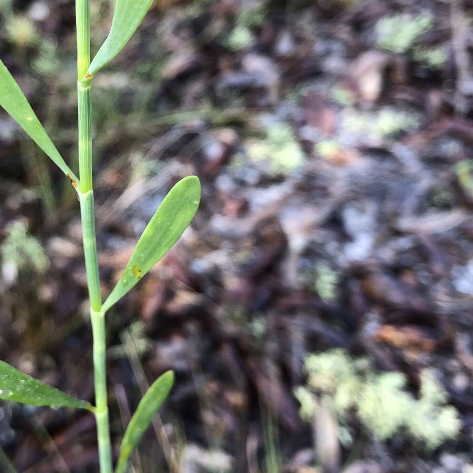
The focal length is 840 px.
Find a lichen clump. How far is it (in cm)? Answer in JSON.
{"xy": [377, 400], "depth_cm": 35.5}
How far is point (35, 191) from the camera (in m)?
0.45
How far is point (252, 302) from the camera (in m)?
0.40
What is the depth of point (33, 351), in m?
0.38
